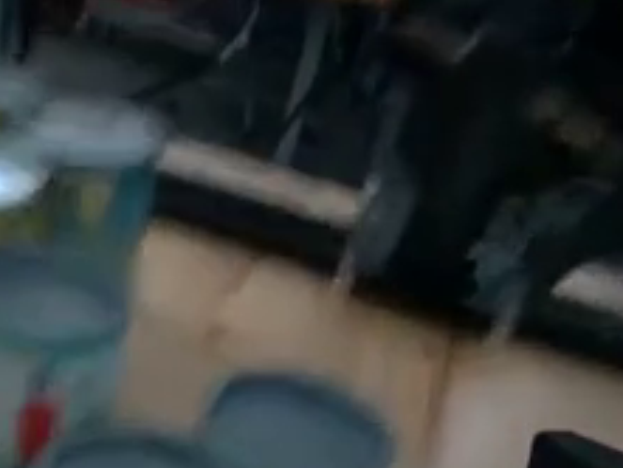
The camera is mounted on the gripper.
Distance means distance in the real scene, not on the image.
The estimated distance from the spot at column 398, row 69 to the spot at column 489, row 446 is 22.2 cm.
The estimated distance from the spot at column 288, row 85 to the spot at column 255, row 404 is 337.4 cm.
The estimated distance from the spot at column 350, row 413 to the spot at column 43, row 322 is 11.1 cm.
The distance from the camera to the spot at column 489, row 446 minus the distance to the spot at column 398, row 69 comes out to 9.9 cm.
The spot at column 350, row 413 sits 32.1 cm from the camera.
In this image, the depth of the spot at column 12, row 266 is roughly 29.4 cm.
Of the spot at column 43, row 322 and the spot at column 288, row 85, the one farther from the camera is the spot at column 288, row 85.
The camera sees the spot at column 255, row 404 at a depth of 31.3 cm.
